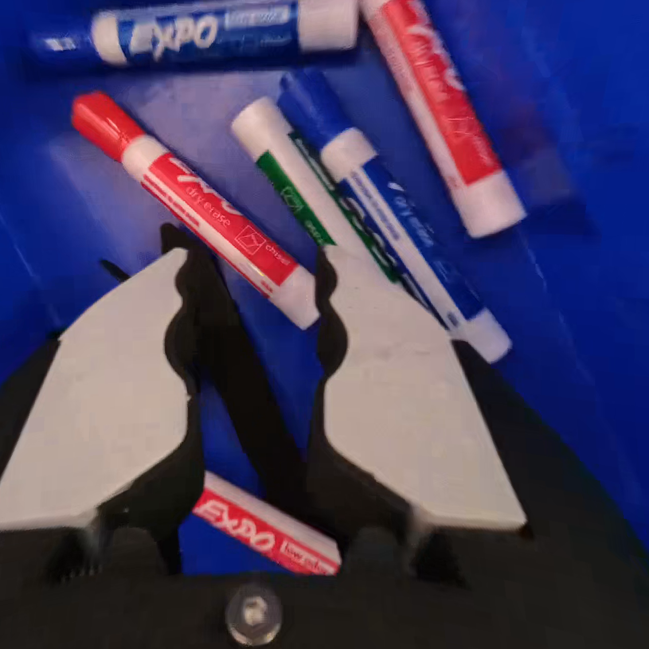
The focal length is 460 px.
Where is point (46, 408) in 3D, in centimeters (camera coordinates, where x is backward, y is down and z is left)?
(-7.2, 1.4, 4.7)

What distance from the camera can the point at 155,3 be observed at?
0.526 feet

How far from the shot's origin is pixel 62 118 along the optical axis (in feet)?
0.56

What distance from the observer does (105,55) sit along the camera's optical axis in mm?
152

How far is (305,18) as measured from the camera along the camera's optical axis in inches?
5.69

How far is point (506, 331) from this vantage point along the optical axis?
18.6 cm

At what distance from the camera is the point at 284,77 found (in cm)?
15.3

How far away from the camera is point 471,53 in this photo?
0.14 metres

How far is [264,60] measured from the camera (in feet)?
0.54

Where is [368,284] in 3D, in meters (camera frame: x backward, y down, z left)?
(-0.108, -0.010, -0.009)

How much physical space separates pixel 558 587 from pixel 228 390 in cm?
14.7

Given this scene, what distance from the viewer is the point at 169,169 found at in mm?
158

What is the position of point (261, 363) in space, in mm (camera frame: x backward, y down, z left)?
(-190, 15, 29)
